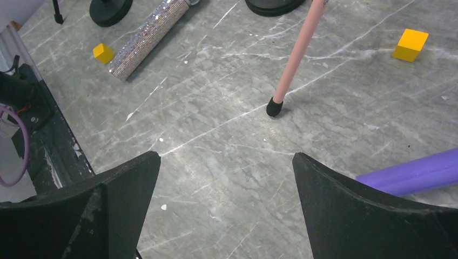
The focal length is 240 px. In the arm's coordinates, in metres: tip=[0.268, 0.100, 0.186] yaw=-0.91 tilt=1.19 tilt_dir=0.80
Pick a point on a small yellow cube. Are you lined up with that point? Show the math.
Small yellow cube: at (412, 40)
Where the gripper would land if lowered vertically: (273, 180)
Gap right in the picture ≈ 0.181 m
Gap up in the picture ≈ 0.157 m
Picture right, in the arm's axes = (cos(yaw), sin(yaw)) = (cos(-0.91), sin(-0.91)) = (0.614, -0.790)
Picture up, in the arm's axes = (-sin(yaw), cos(yaw)) = (0.790, 0.614)
Move = gap right × picture right + gap up × picture up = 0.181 × (0.614, -0.790) + 0.157 × (0.790, 0.614) = (0.235, -0.047) m
New position = tip + move = (0.268, 0.100) + (0.235, -0.047) = (0.503, 0.053) m
Distance to move = √(0.235² + (-0.047)²) = 0.240 m
Lined up (within 0.02 m)? 0.240 ≥ 0.02, so no
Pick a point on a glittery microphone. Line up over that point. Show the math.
Glittery microphone: at (152, 32)
Where the gripper would land if lowered vertically: (273, 180)
Gap right in the picture ≈ -0.196 m
Gap up in the picture ≈ 0.258 m
Picture right, in the arm's axes = (cos(yaw), sin(yaw)) = (cos(-0.91), sin(-0.91)) = (0.614, -0.790)
Picture up, in the arm's axes = (-sin(yaw), cos(yaw)) = (0.790, 0.614)
Move = gap right × picture right + gap up × picture up = -0.196 × (0.614, -0.790) + 0.258 × (0.790, 0.614) = (0.083, 0.313) m
New position = tip + move = (0.268, 0.100) + (0.083, 0.313) = (0.351, 0.413) m
Distance to move = √(0.083² + 0.313²) = 0.324 m
Lined up to begin with (within 0.02 m)? 0.324 ≥ 0.02, so no
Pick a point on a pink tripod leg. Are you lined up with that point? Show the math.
Pink tripod leg: at (296, 58)
Where the gripper would land if lowered vertically: (273, 180)
Gap right in the picture ≈ 0.047 m
Gap up in the picture ≈ 0.124 m
Picture right, in the arm's axes = (cos(yaw), sin(yaw)) = (cos(-0.91), sin(-0.91)) = (0.614, -0.790)
Picture up, in the arm's axes = (-sin(yaw), cos(yaw)) = (0.790, 0.614)
Move = gap right × picture right + gap up × picture up = 0.047 × (0.614, -0.790) + 0.124 × (0.790, 0.614) = (0.127, 0.039) m
New position = tip + move = (0.268, 0.100) + (0.127, 0.039) = (0.395, 0.139) m
Distance to move = √(0.127² + 0.039²) = 0.133 m
Lined up (within 0.02 m)? 0.133 ≥ 0.02, so no
